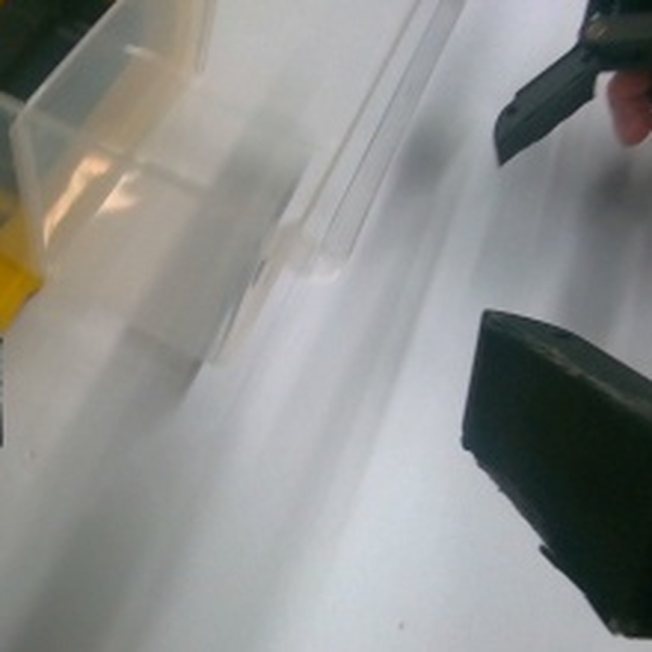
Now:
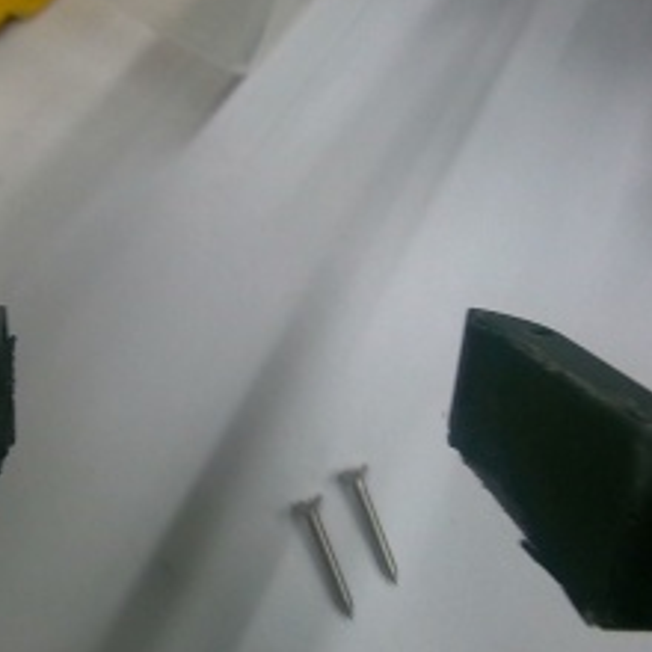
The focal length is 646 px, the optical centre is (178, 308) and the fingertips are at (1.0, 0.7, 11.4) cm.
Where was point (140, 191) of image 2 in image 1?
[145, 453]
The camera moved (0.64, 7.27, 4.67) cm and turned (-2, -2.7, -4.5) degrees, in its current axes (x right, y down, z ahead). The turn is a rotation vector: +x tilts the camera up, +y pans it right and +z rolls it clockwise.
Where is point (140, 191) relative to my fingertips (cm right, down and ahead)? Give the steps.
Match in image 1: (145, 453)
Lens distortion: small
With the camera's turn undone = (145, 453) rotated by (2, 2.7, 4.5) degrees = (165, 427)
Disparity in y = 427 − 191 = 236 px
Pixels from centre = 427 − 308 = 119 px
Depth = (focal length × move down − pixels from centre × move ahead) / disparity = (646 × 7.27 − 119 × 4.67) / 236 = (4696.42 − 555.73) / 236 = 4140.69 / 236 = 17.5 cm
Right of the camera = (x − centre x) × depth / focal length = (140 − 178) × 17.5 / 646 = -1.0 cm
Down from the camera = (y − centre y) × depth / focal length = (191 − 308) × 17.5 / 646 = -3.2 cm
From the fingertips = (right, down, depth) − fingertips = (-1.0, -3.2, 17.5) − (1.0, 0.7, 11.4) = (-2.0, -3.9, 6.1) cm
If I closed now, would that point be between the fingertips? no
